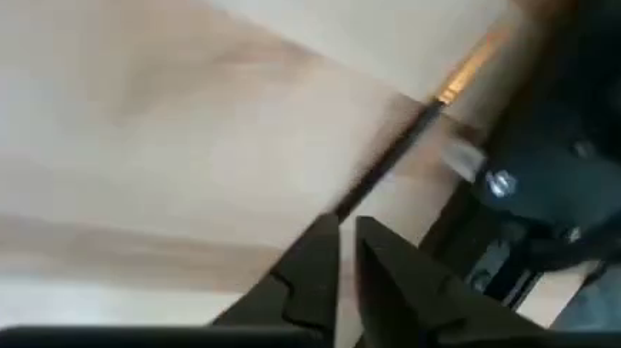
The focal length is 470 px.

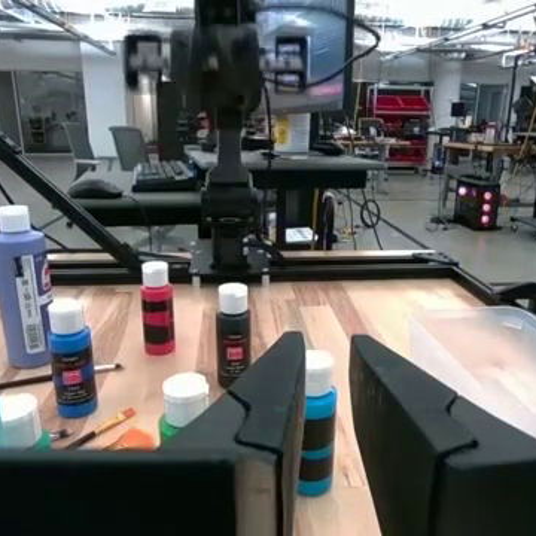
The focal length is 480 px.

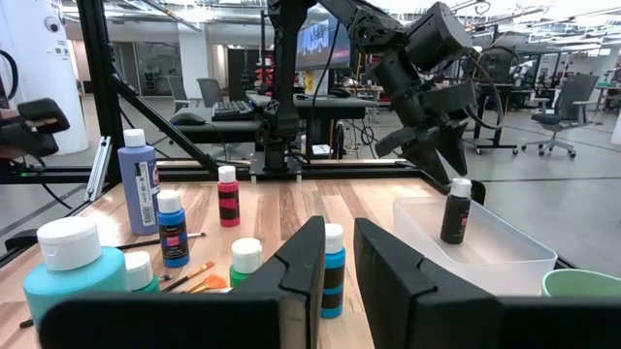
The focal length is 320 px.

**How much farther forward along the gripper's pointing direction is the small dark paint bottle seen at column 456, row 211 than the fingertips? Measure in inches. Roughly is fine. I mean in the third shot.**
13

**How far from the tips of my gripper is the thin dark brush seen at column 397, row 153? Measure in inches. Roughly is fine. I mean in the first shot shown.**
3

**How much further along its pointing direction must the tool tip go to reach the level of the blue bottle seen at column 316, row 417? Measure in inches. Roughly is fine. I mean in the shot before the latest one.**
7

